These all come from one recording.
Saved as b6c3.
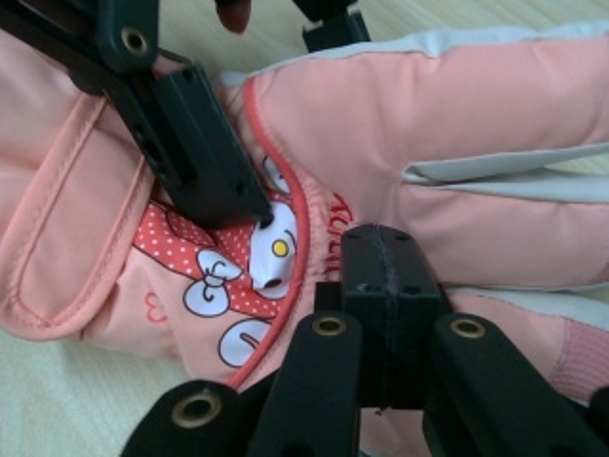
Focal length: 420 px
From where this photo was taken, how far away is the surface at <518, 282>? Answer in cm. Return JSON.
{"answer_cm": 9.0}

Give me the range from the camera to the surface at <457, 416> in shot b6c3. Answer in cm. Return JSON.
{"answer_cm": 6.1}

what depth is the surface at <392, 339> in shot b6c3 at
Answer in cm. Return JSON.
{"answer_cm": 7.3}

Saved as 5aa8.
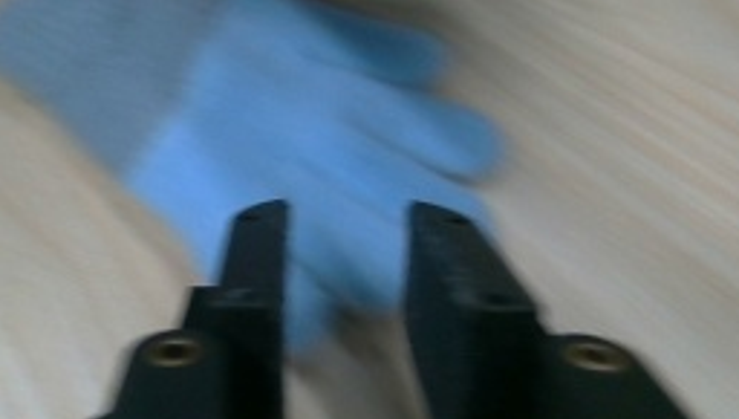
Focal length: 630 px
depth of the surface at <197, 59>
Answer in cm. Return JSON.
{"answer_cm": 15.7}

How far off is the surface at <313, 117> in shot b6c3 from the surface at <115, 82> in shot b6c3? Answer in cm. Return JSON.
{"answer_cm": 4.7}

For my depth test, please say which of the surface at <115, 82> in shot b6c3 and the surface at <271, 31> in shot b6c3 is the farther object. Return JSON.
{"answer": "surface at <271, 31> in shot b6c3"}

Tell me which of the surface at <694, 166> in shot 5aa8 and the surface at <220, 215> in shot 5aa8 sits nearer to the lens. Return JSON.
{"answer": "surface at <220, 215> in shot 5aa8"}

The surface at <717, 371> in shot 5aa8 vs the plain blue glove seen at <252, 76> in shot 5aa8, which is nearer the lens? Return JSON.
{"answer": "surface at <717, 371> in shot 5aa8"}

